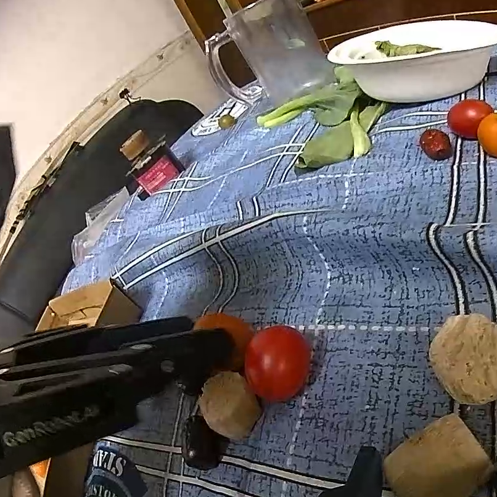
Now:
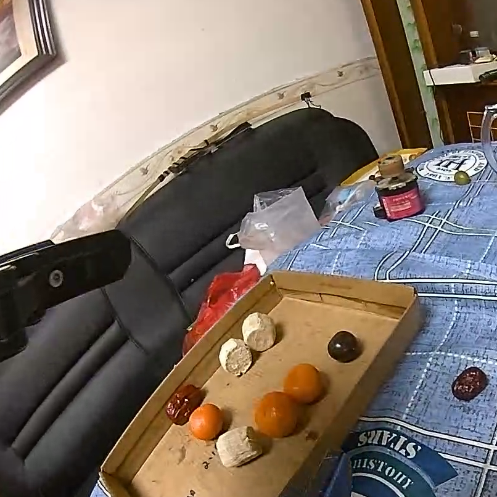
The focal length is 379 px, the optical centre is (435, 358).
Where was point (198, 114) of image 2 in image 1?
[30, 153]
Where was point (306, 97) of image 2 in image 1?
[124, 94]
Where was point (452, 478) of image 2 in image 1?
[144, 494]
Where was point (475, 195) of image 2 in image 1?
[232, 136]
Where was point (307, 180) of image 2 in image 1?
hidden
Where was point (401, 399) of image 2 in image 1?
hidden
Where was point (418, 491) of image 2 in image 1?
out of view
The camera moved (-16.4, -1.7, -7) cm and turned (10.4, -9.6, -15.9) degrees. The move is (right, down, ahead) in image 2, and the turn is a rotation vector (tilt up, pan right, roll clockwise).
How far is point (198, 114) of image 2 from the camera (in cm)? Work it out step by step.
In image 1: (30, 153)
Lens distortion: too large to triangulate
Depth by eye: about 92.0 cm
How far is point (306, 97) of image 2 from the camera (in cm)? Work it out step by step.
In image 1: (124, 94)
Lens distortion: too large to triangulate
Depth by eye: about 104.2 cm
